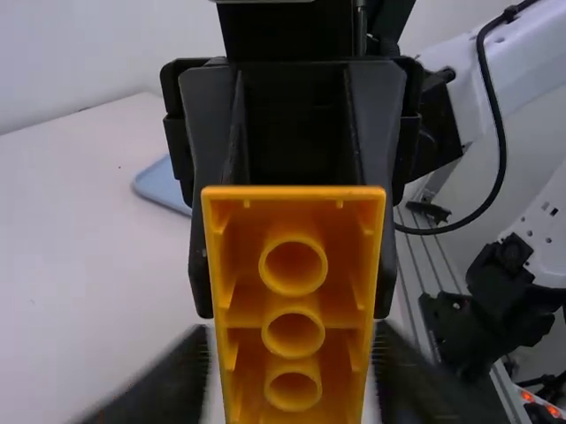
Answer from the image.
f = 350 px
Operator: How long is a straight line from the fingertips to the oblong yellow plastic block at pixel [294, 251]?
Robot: 32 mm away.
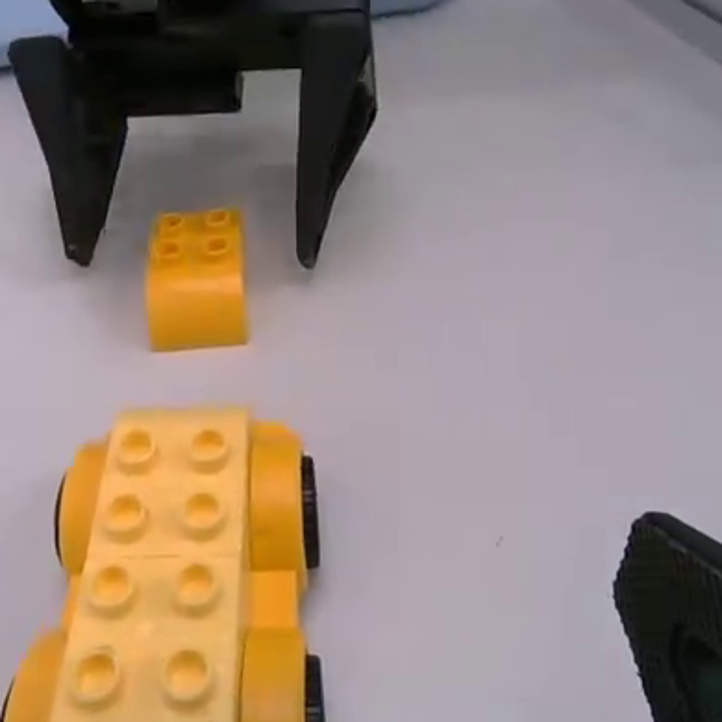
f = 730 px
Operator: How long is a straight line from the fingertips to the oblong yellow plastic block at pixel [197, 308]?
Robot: 142 mm away.
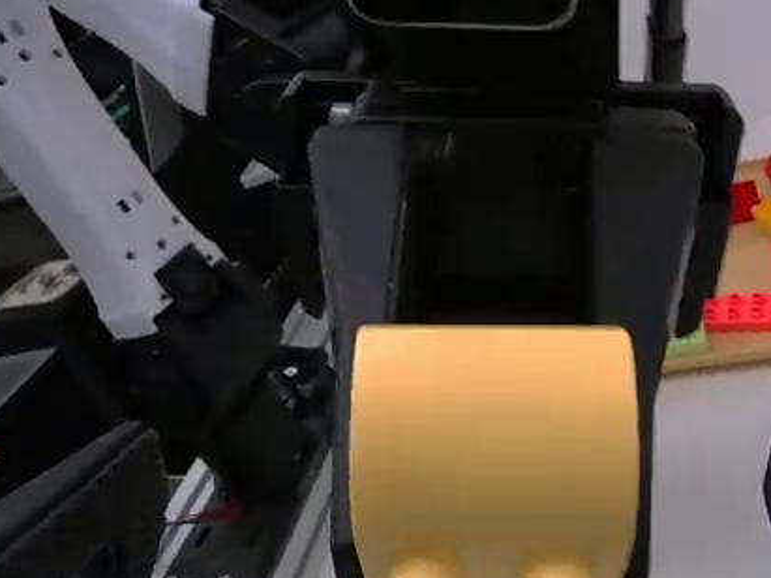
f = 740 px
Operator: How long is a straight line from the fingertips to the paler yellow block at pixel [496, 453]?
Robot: 20 mm away.
